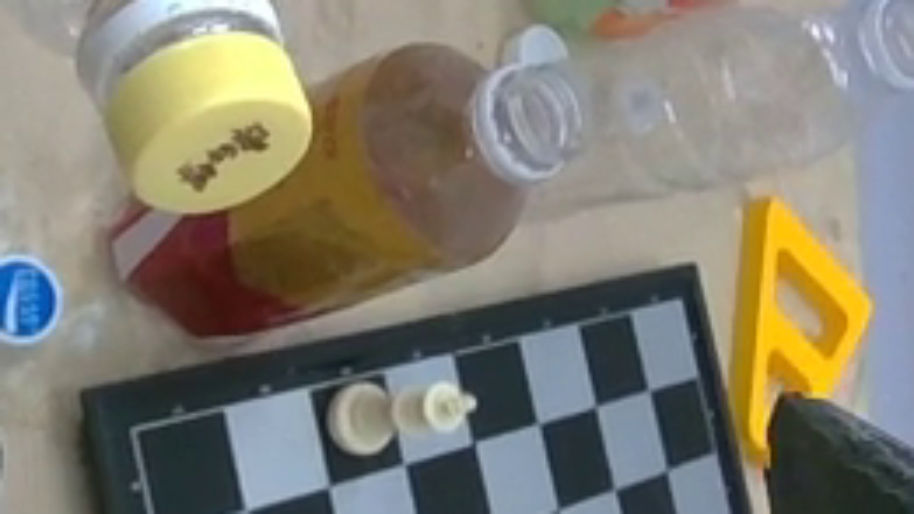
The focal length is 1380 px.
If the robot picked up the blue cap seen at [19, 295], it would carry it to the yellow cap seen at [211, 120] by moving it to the right in the frame.
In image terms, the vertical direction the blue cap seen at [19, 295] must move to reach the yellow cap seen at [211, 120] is up.
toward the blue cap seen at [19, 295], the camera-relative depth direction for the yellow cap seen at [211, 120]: farther
